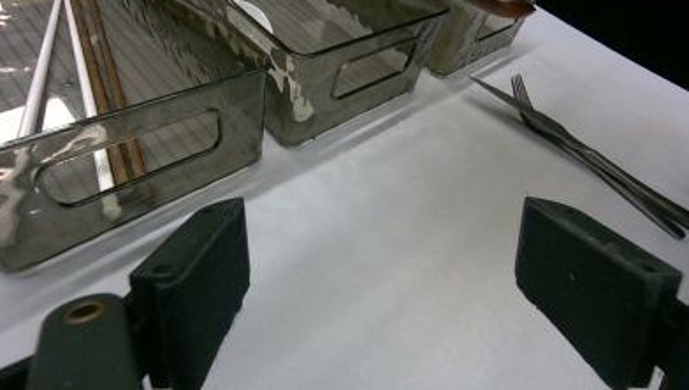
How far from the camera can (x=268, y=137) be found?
27.4 cm

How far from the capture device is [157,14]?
31.7 cm

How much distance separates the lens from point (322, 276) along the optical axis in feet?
0.72

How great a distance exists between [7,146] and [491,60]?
0.41 meters

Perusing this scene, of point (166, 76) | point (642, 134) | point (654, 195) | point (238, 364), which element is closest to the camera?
point (238, 364)

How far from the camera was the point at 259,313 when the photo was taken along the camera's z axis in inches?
7.82

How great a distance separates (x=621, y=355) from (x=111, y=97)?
0.992 ft

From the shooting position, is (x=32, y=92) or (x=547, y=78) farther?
(x=547, y=78)

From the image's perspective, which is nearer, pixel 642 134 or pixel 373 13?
pixel 373 13

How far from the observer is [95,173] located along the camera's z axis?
0.23 metres

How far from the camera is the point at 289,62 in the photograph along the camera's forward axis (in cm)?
21.7

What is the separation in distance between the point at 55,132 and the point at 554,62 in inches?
18.92

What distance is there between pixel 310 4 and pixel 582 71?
0.33 metres

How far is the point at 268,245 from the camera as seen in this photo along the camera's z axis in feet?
0.73

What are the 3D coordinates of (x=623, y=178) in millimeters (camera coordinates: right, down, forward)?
(240, -14, 321)

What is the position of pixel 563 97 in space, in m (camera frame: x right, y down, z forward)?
(0.232, -0.103, 0.395)

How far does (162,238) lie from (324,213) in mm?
95

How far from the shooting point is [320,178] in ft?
0.86

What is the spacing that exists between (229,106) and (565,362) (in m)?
0.24

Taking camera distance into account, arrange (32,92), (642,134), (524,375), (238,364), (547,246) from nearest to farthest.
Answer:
(547,246) → (238,364) → (524,375) → (32,92) → (642,134)

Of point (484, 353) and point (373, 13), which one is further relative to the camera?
point (373, 13)

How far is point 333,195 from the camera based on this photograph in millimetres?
255

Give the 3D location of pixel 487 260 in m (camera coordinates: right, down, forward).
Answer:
(0.094, 0.043, 0.248)
